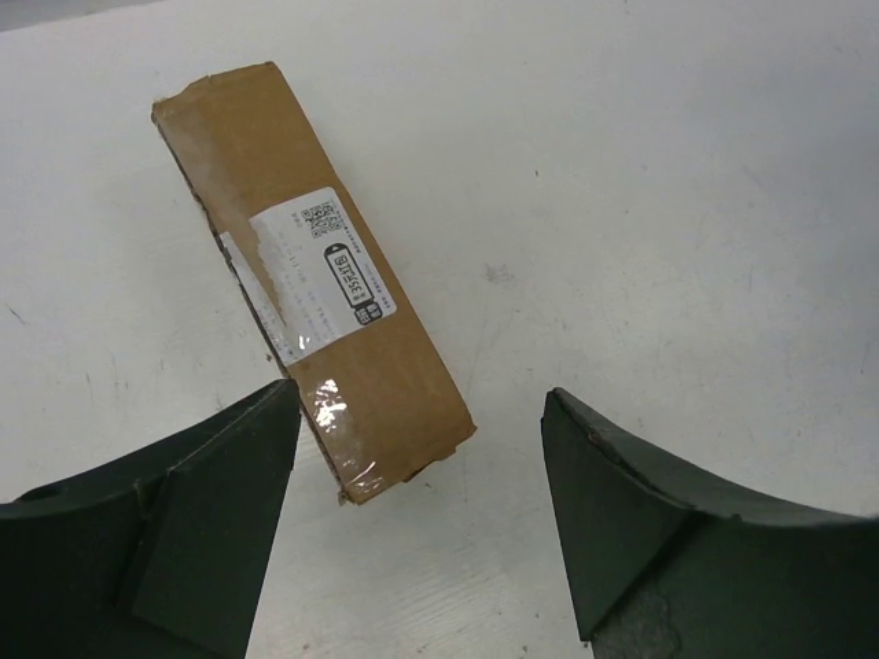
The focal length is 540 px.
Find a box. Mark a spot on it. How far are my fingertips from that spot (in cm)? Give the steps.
Where the fingertips would meet: pixel (418, 398), depth ≈ 14.9 cm
Box: pixel (382, 404), depth ≈ 25.8 cm
Forward = object depth − fingertip depth = 25.8 − 14.9 = 10.9 cm
Right of the fingertips ≈ -2.1 cm
Down from the fingertips ≈ 1.6 cm
Straight-line distance = √(forward² + right² + down²) = √(10.9² + (-2.1)² + 1.6²) = 11.2 cm
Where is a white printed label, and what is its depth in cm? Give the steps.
Pixel: (331, 288)
Opposite edges: (284, 204), (348, 334)
Size in the image = √((348 − 284)² + (334 − 204)²) = 145 px
Actual size ≈ 7.5 cm
Depth = focal length × actual size / size in the image = 540 × 7.5 / 145 = 27.9 cm
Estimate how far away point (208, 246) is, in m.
0.34
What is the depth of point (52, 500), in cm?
6.8
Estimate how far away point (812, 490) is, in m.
0.36
